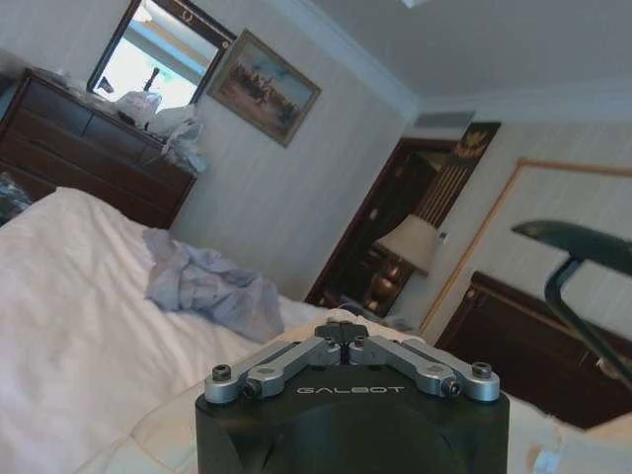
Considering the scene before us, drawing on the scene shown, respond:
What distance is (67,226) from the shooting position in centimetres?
100.9

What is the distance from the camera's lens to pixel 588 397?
1.630 meters

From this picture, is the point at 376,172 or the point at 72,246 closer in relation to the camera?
the point at 72,246

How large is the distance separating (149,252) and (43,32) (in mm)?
2390

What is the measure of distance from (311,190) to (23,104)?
2187 millimetres

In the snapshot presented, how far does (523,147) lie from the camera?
254.2cm

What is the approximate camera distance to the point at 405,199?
3.803 meters

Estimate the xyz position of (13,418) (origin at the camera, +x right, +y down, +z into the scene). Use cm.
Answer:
(-33.0, 19.0, 41.6)

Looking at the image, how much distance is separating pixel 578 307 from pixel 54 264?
2.093 m

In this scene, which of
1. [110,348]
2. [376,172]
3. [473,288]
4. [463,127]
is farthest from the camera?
[376,172]

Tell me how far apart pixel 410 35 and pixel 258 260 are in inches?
87.71

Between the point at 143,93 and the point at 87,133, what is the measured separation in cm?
48.2

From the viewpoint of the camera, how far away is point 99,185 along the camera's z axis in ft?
8.439

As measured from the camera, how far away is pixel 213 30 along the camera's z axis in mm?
2934

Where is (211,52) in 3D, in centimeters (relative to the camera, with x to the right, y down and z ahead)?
(-82.6, -146.2, 298.1)

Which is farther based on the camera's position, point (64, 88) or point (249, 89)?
point (249, 89)

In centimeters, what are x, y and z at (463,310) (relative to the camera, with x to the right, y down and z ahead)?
(85.9, 40.6, 230.3)

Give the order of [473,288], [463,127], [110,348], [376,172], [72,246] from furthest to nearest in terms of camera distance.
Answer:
[376,172] → [463,127] → [473,288] → [72,246] → [110,348]

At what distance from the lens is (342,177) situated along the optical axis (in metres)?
3.715

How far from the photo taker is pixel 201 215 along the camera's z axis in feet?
10.860

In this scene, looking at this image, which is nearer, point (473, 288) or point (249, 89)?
point (473, 288)

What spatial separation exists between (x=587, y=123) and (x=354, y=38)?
6.475ft

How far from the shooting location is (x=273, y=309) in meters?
1.302
